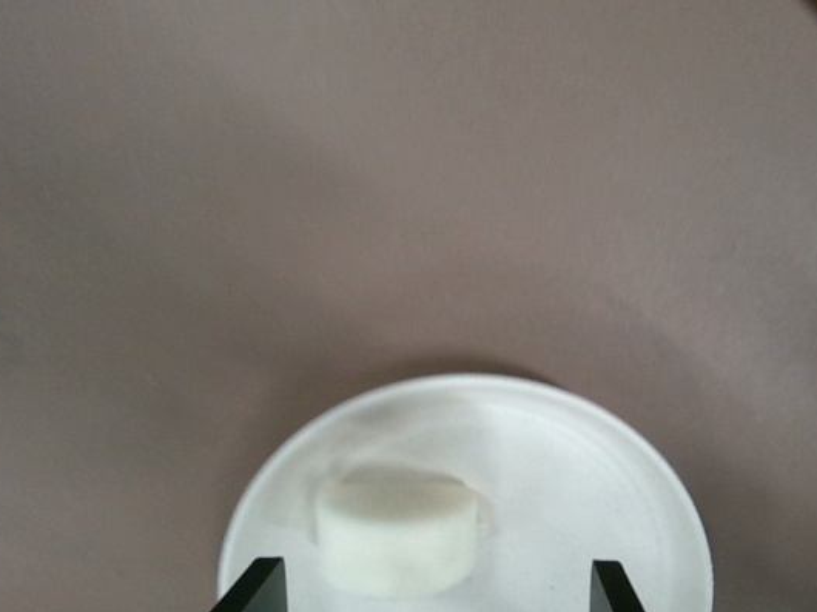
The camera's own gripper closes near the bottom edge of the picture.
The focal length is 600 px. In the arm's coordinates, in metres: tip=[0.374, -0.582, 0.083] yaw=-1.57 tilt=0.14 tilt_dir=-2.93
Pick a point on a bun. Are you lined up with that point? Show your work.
Bun: pixel (400, 531)
Going straight down, the gripper lands at: (443, 483)
Error right in the picture ~ -0.017 m
Error up in the picture ~ -0.012 m
Picture right, in the arm's axes = (cos(yaw), sin(yaw)) = (cos(-1.57), sin(-1.57)) = (0.001, -1.000)
Picture up, in the arm's axes = (-sin(yaw), cos(yaw)) = (1.000, 0.001)
Move = error right * picture right + error up * picture up = -0.017 * (0.001, -1.000) + (-0.012) * (1.000, 0.001) = (-0.012, 0.017) m
Target = tip + move = (0.374, -0.582) + (-0.012, 0.017) = (0.362, -0.565) m
Distance to move = sqrt((-0.012)**2 + 0.017**2) = 0.021 m
Lined up (within 0.02 m)? 0.021 >= 0.02, so no
